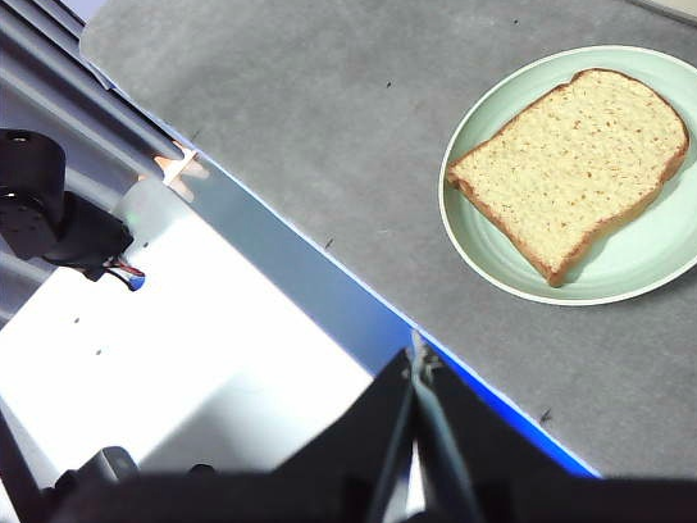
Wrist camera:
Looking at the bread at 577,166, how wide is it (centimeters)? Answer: About 13.7 cm.
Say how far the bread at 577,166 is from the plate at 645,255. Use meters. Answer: About 0.074 m.
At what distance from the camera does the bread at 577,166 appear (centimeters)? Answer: About 39.0 cm.
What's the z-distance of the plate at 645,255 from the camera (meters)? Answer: About 0.365 m.
